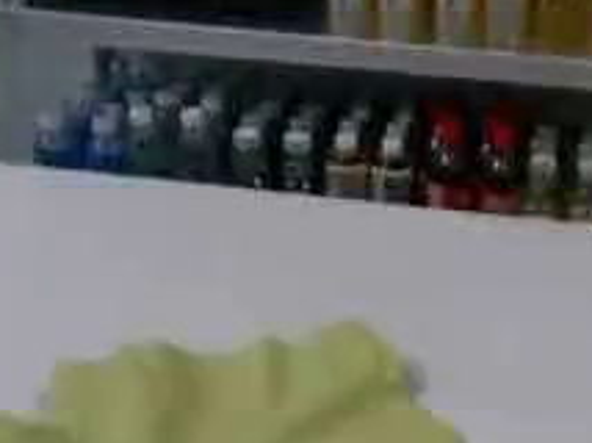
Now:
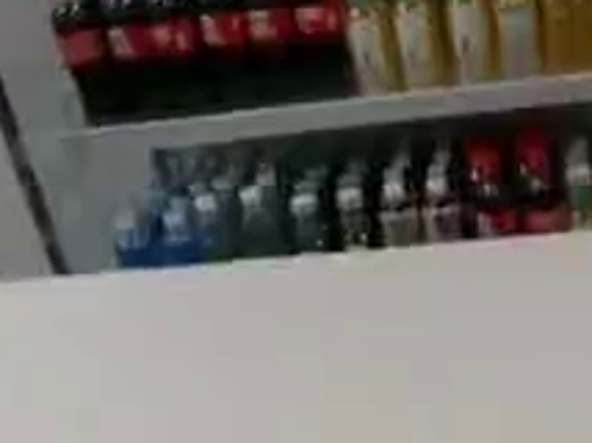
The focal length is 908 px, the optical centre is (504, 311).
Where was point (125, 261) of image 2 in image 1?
[45, 160]
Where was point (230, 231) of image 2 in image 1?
[163, 151]
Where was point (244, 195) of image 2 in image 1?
[185, 115]
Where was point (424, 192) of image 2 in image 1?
[378, 150]
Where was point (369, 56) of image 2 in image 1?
out of view
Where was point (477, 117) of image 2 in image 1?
[448, 83]
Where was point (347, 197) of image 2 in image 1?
[294, 140]
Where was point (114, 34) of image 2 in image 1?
out of view
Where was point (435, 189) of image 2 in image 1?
[391, 149]
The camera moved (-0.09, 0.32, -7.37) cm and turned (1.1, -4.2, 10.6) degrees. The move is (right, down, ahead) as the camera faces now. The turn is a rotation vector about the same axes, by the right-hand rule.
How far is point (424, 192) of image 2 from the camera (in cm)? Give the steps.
Match in image 1: (378, 150)
Lens distortion: small
With the camera's turn undone = (378, 150) rotated by (-1.1, 4.2, -10.6) degrees = (420, 189)
Disparity in x = 420 - 424 = -4 px, too small to triangulate
Estimated depth ≈ 138.7 cm
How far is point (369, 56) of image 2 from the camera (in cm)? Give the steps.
Match in image 1: out of view, so can't triangulate
Estimated depth ≈ 128.7 cm
